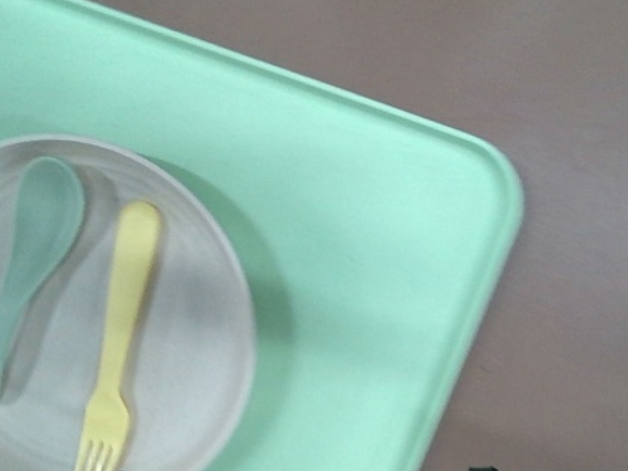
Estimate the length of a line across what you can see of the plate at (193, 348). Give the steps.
Real span ≈ 16.5 cm
Opposite edges: (55, 136), (79, 434)
Span in the image = √((79 - 55)² + (434 - 136)²) = 299 px
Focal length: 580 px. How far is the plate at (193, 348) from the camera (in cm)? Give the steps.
Depth = focal length × real span / span in the image = 580 × 16.5 / 299 = 32.0 cm
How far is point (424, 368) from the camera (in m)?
0.30
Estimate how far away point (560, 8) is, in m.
0.28
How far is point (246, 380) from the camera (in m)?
0.31
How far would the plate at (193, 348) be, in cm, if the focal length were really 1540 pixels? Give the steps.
Depth = focal length × real span / span in the image = 1540 × 16.5 / 299 = 85.0 cm
